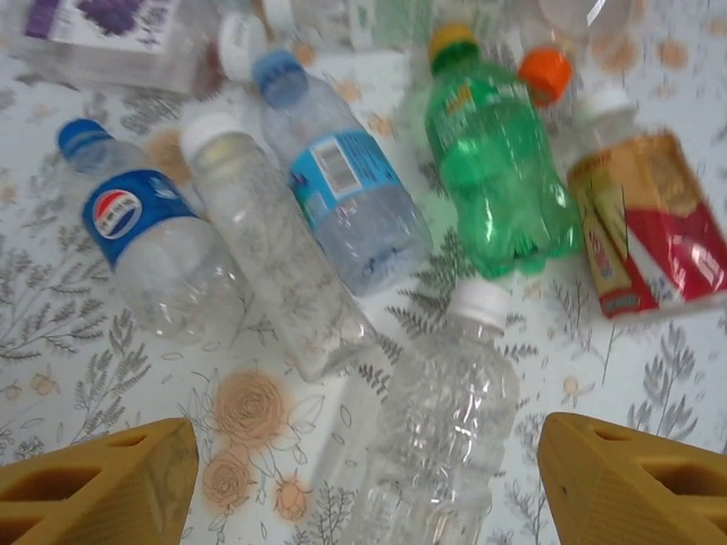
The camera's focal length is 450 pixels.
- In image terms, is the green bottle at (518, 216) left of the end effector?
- No.
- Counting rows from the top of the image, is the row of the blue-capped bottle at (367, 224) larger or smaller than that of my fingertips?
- Smaller.
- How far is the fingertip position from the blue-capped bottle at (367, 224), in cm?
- Roughly 12.9 centimeters.
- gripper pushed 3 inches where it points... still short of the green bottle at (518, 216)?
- Yes.
